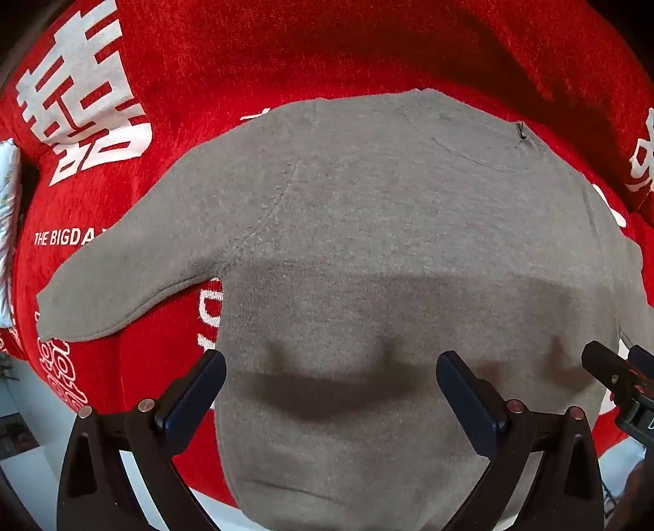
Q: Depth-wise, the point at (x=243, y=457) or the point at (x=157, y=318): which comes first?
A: The point at (x=243, y=457)
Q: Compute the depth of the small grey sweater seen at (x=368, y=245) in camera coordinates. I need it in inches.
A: Around 7.0 inches
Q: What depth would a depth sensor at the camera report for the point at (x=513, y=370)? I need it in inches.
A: Around 6.1 inches
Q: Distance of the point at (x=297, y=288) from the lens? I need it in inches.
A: Around 7.0 inches
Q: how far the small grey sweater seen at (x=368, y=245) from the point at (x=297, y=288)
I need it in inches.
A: Around 2.3 inches
